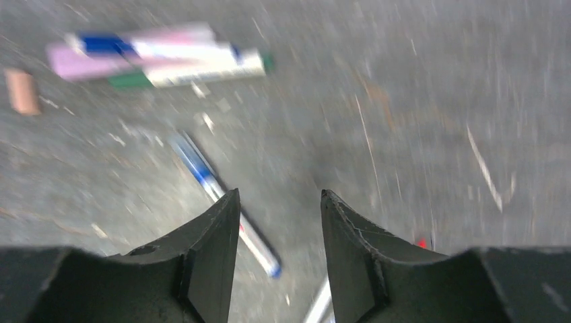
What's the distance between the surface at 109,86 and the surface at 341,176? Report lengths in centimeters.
19.5 cm
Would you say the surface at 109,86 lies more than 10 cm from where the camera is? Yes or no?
yes
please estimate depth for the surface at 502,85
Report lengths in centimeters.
22.1 cm
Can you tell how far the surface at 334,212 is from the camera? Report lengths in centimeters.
10.9 cm
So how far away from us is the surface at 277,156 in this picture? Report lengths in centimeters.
22.9 cm
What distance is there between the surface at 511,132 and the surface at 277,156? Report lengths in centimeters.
18.3 cm
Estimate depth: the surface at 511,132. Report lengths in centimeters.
22.4 cm
